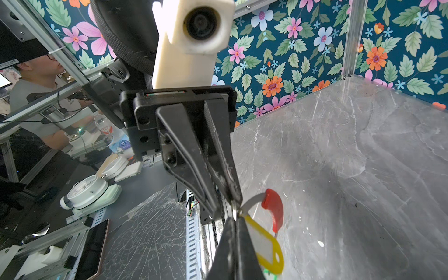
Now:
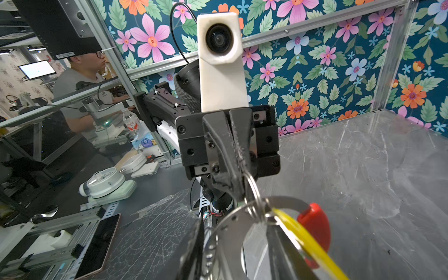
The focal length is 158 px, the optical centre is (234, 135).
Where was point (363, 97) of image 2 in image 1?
[333, 66]
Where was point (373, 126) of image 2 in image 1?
[343, 93]
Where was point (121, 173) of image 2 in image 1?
[103, 179]
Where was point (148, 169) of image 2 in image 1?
[132, 171]
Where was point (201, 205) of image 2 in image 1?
[188, 196]
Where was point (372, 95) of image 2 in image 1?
[341, 63]
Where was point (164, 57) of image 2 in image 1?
hidden
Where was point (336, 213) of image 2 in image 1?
[311, 180]
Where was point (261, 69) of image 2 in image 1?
[229, 51]
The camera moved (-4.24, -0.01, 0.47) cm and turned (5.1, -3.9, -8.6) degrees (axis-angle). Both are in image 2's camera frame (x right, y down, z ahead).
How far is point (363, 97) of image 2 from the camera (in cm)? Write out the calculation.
Same point in image 1: (333, 66)
Lens distortion: small
With the camera's turn undone = (333, 66) rotated by (-5.1, 3.9, 8.6) degrees = (354, 96)
Parallax in x = 354 − 363 = -9 px, too small to triangulate
Depth by eye ≈ 74.1 cm
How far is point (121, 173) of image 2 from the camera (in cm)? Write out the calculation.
Same point in image 1: (103, 179)
Lens distortion: small
With the camera's turn undone = (103, 179) rotated by (-5.1, 3.9, 8.6) degrees = (112, 173)
Parallax in x = 112 − 121 = -9 px, too small to triangulate
Depth by eye ≈ 66.7 cm
